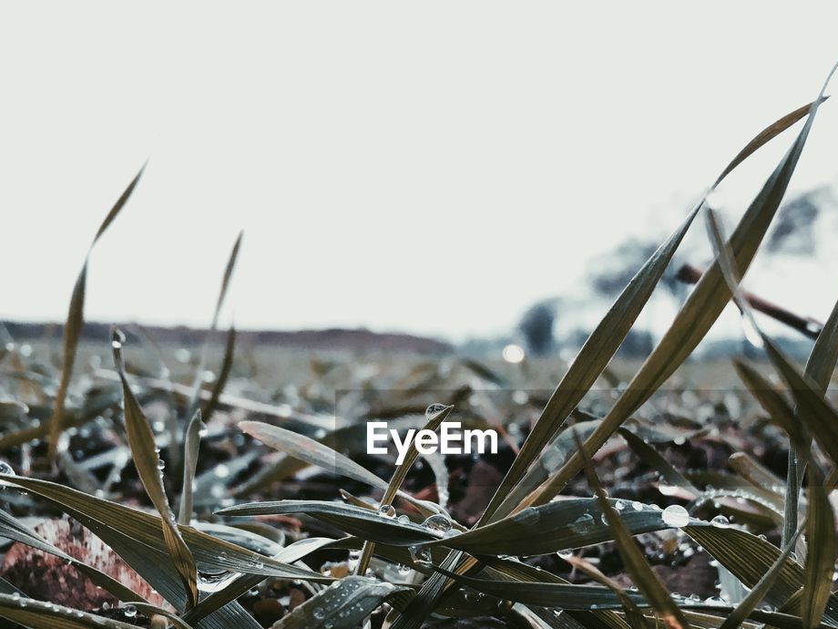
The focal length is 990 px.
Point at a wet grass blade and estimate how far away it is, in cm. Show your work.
Location: (689, 314)
Edges: (539, 503), (822, 87)
Apparent size = √((822 − 539)² + (503 − 87)²) = 503 px
Physical size ≈ 10.9 cm
Depth = focal length × physical size ÷ apparent size = 990 × 10.9 ÷ 503 = 21.5 cm
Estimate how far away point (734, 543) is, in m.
0.24
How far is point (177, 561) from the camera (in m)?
0.24
